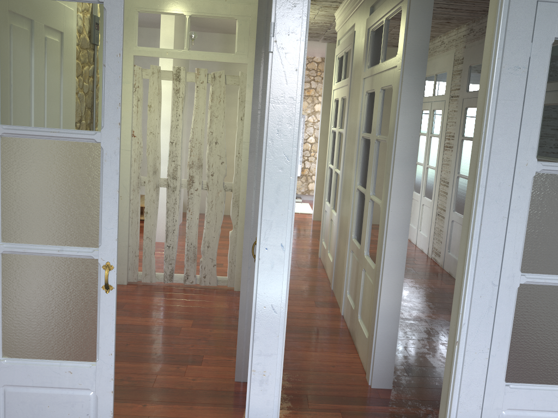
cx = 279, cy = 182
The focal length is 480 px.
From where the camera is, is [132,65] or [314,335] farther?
[132,65]

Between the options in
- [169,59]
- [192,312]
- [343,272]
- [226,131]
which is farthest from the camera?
[226,131]

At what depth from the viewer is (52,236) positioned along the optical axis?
178cm

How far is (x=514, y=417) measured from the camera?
1.93 meters

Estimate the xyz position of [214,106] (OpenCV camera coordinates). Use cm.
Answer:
(-61, -71, 453)

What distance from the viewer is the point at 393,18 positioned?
580 cm

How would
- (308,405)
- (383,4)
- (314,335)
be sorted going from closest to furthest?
(308,405), (383,4), (314,335)

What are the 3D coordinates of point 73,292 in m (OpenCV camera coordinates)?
(-0.77, 0.41, 1.81)

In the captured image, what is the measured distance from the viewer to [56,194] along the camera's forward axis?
5.76 feet

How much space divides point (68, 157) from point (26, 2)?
1.79 feet

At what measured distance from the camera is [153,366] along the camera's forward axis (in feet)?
10.6

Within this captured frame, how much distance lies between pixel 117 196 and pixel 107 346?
0.58 metres

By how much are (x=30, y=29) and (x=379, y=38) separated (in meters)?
2.98

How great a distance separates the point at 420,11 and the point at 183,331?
9.35 feet

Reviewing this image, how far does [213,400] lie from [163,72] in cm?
290

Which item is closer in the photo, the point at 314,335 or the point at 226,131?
the point at 314,335

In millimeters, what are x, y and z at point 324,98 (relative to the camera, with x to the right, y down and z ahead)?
(758, -1398, 8039)

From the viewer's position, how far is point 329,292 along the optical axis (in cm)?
488

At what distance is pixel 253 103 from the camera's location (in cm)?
289

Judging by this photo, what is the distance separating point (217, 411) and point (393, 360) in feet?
3.81

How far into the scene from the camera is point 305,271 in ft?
18.0

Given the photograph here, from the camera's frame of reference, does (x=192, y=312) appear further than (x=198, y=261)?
No

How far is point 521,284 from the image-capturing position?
1855 millimetres
